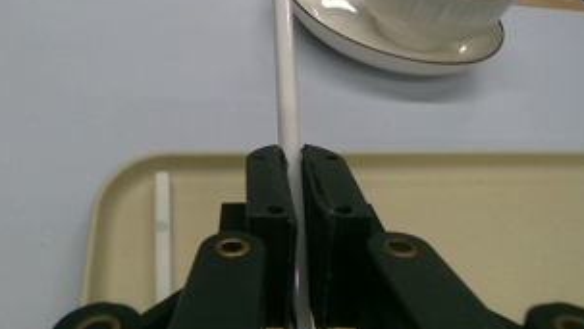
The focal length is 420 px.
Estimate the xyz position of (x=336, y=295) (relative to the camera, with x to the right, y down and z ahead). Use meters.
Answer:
(0.008, 0.024, 0.078)

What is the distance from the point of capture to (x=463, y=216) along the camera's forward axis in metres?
0.238

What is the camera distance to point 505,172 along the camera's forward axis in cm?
26.8

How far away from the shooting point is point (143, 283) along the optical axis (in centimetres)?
16.9

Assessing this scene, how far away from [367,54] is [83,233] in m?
0.209

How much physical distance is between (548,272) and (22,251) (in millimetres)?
251

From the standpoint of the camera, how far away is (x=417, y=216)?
229 millimetres

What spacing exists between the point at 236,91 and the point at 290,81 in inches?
5.91

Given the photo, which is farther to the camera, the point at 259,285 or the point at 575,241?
the point at 575,241

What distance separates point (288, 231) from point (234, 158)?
14.2cm

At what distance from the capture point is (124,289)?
0.541 ft

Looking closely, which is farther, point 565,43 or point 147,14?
point 565,43

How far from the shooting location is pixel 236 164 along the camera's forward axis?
0.216 meters

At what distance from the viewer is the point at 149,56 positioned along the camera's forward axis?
275 millimetres

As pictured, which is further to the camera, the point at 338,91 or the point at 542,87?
the point at 542,87

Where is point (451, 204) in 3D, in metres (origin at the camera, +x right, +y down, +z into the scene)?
(0.087, 0.022, 0.241)

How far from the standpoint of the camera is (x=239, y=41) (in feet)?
1.017

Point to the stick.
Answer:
(284, 50)
